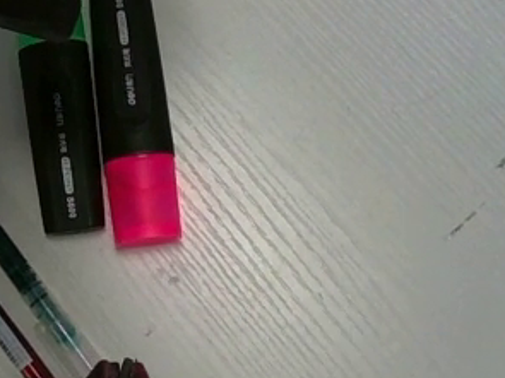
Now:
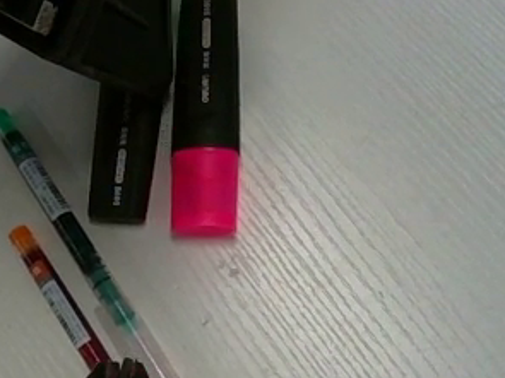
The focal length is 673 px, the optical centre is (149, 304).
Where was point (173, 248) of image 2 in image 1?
[111, 259]
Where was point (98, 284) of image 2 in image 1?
[35, 302]
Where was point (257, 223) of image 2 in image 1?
[195, 228]
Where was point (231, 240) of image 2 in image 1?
[171, 247]
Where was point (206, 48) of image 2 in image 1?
[124, 45]
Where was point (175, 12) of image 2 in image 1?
[94, 0]
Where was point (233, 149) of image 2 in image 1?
[167, 153]
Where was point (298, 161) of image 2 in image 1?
[233, 162]
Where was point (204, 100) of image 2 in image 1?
[130, 102]
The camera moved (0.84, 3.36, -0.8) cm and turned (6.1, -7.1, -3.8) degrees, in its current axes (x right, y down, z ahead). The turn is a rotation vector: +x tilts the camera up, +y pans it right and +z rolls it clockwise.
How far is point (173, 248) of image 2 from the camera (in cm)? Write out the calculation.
Match in image 1: (111, 259)
Lens distortion: small
With the camera's turn undone = (111, 259) rotated by (-6.1, 7.1, 3.8) degrees = (195, 331)
Shift in y = 331 - 248 = 83 px
Pixels from centre = 331 - 304 = 27 px
Depth = (focal length · move down - pixels from centre · move ahead) / shift = (673 · 3.36 - 27 · (-0.8)) / 83 = (2261.28 - (-21.6)) / 83 = 2282.88 / 83 = 27.5 cm
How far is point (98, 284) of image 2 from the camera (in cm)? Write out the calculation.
Match in image 1: (35, 302)
Lens distortion: small
With the camera's turn undone = (35, 302) rotated by (-6.1, 7.1, 3.8) degrees = (117, 369)
Shift in y = 369 - 284 = 85 px
Pixels from centre = 369 - 304 = 65 px
Depth = (focal length · move down - pixels from centre · move ahead) / shift = (673 · 3.36 - 65 · (-0.8)) / 85 = (2261.28 - (-52)) / 85 = 2313.28 / 85 = 27.2 cm
